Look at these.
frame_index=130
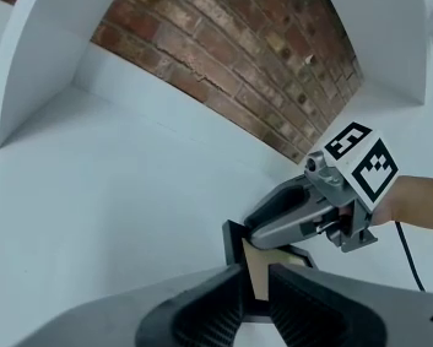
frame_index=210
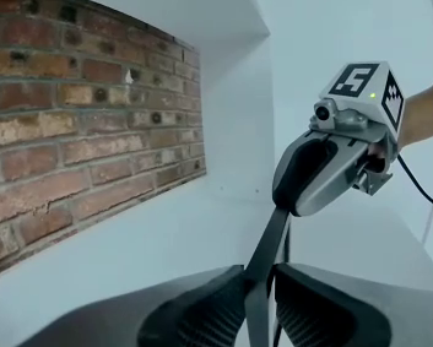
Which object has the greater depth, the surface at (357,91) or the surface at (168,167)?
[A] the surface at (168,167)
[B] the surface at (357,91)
A
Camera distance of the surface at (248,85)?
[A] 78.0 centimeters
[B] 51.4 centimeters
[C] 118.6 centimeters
B
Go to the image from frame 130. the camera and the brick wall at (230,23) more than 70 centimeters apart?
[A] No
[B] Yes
A
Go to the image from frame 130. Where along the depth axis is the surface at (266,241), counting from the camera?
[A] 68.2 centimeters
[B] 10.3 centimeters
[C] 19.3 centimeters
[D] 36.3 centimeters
C
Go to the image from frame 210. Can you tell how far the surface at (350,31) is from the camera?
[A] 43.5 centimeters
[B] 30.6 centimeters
A
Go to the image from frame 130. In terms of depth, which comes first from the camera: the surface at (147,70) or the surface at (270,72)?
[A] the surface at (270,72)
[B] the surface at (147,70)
B
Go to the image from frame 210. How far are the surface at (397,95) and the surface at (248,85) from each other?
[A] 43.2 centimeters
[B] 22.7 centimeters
A
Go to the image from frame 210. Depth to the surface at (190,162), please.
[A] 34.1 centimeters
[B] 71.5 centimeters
B
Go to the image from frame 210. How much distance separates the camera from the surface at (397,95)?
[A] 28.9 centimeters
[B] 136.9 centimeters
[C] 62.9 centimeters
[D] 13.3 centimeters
D
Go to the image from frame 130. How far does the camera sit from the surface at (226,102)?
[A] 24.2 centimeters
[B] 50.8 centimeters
B
